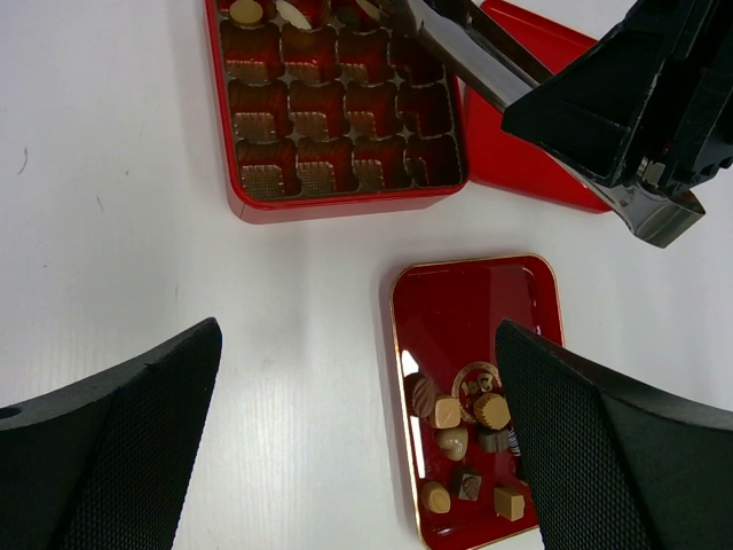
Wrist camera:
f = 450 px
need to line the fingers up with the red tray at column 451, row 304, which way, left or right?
right

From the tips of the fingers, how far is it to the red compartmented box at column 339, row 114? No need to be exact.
26 cm

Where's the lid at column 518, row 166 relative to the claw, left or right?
right

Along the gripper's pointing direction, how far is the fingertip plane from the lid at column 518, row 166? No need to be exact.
28 cm

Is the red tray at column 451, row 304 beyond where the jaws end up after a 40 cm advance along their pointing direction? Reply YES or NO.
NO

